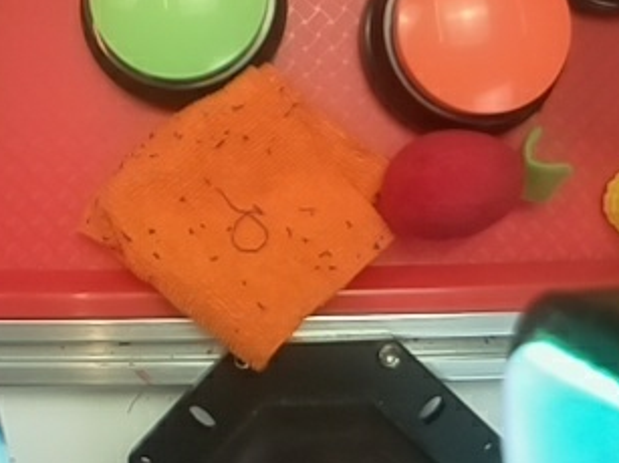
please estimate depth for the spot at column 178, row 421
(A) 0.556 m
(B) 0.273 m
(B)
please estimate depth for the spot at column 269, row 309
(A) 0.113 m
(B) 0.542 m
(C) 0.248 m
(C)
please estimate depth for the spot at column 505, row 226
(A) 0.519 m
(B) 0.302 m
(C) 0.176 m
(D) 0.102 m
(B)
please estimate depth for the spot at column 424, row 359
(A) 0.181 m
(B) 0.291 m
(B)
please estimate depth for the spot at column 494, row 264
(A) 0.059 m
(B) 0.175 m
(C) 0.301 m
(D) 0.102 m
(C)
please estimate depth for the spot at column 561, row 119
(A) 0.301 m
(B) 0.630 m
(A)
